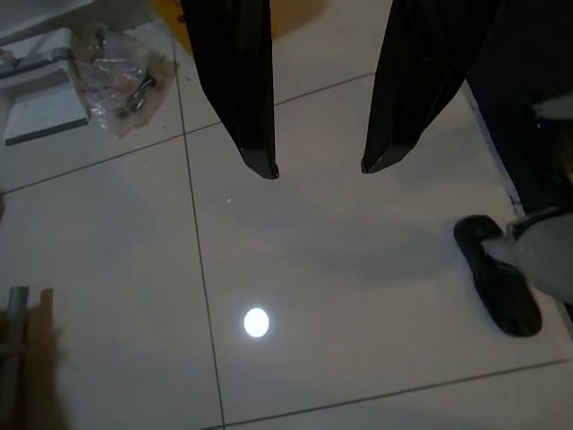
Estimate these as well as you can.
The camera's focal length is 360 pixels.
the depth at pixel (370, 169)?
101 millimetres from the camera.

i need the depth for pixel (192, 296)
Pixel (192, 296) sits about 609 millimetres away.

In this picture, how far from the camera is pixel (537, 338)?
Estimated at 499 millimetres.

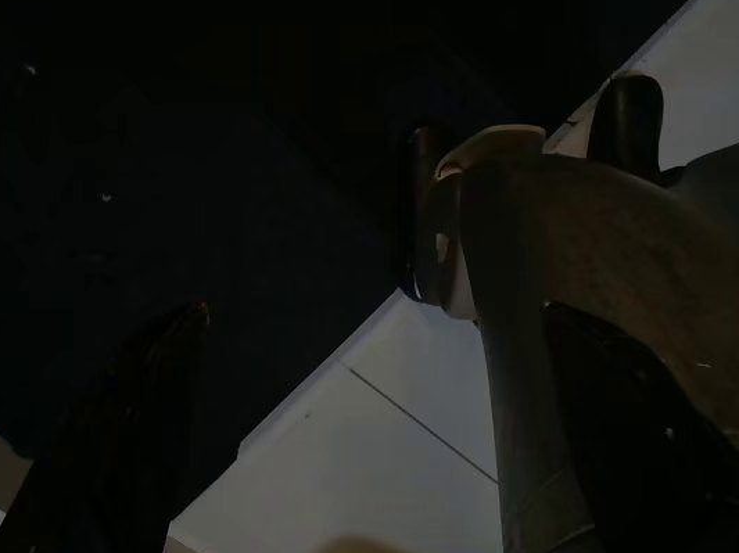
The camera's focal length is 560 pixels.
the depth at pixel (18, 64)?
489 millimetres from the camera.

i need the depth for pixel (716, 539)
Pixel (716, 539) sits about 69 millimetres away.

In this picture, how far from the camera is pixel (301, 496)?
Estimated at 718 millimetres.

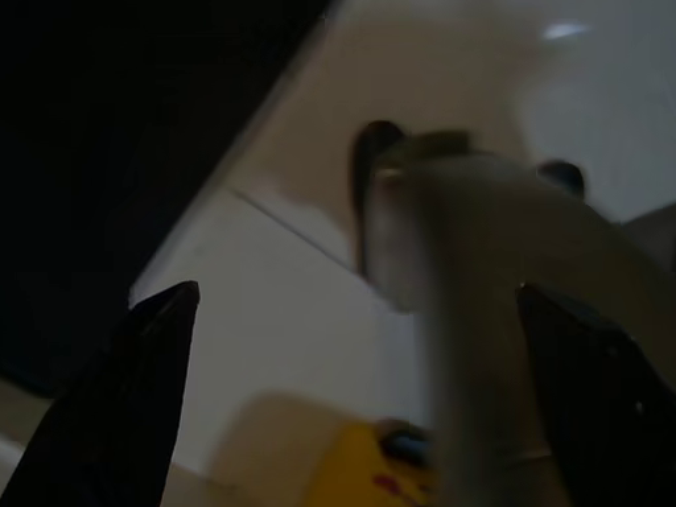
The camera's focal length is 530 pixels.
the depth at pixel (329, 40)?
546 millimetres from the camera.

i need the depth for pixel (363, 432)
Pixel (363, 432) sits about 676 millimetres away.

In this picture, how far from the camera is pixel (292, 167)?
Estimated at 586 millimetres.

